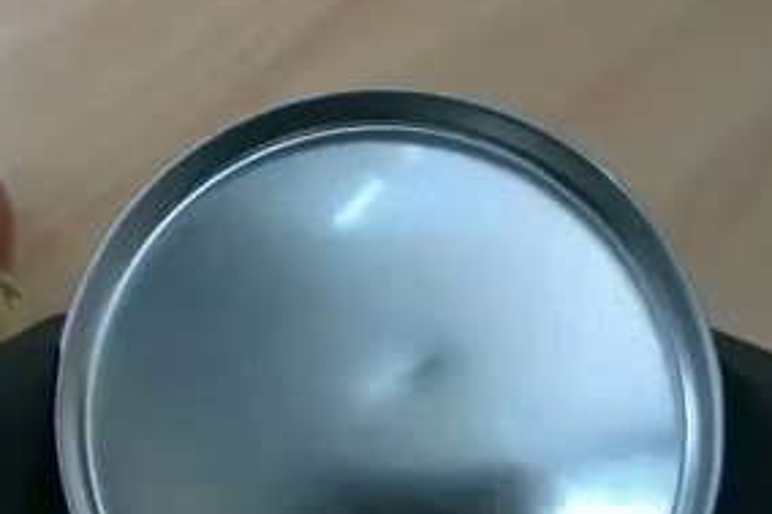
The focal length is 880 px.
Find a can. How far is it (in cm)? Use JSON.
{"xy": [387, 417], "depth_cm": 9.3}
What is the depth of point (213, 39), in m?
0.26
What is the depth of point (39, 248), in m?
0.23
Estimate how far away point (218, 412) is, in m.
0.10
